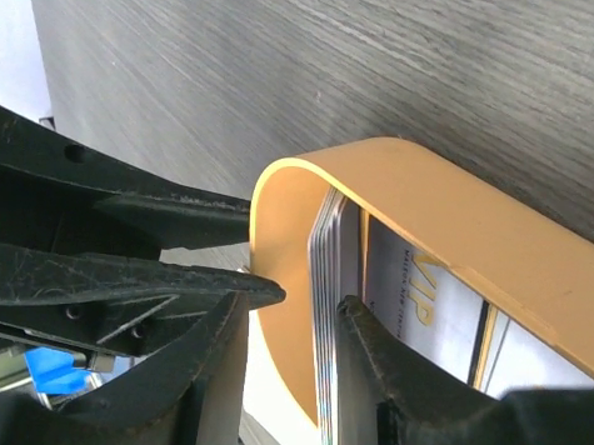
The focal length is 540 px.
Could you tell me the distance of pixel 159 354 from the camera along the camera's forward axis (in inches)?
3.83

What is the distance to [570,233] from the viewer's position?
0.128 meters

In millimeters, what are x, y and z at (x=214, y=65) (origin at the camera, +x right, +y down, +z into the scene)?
(-41, -78, 273)

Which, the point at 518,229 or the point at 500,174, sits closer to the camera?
the point at 518,229

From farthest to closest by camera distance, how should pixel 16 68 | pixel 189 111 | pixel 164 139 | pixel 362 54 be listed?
pixel 16 68 → pixel 164 139 → pixel 189 111 → pixel 362 54

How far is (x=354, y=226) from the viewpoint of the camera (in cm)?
15.7

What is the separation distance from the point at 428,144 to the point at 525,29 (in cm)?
4.5

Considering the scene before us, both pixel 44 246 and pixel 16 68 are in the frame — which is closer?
pixel 44 246

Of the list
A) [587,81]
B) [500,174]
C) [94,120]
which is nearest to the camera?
[587,81]

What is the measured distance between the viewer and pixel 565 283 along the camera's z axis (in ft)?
0.362

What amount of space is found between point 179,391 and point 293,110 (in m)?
0.163

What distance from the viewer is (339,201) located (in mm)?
151

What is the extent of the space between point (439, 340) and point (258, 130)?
5.40 inches

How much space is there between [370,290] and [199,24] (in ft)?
0.568

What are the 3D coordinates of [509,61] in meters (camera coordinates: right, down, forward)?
(0.053, -0.040, 0.136)

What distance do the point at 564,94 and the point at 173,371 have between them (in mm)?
106

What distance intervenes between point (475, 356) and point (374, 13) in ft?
0.353

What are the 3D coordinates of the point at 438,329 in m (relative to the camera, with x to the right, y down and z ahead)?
(0.041, 0.031, 0.157)

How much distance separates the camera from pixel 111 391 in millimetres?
80

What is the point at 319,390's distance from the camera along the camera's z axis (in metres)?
0.170

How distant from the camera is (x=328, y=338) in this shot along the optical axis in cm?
16.3

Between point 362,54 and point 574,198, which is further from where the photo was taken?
point 362,54

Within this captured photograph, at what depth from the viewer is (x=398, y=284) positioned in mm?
167
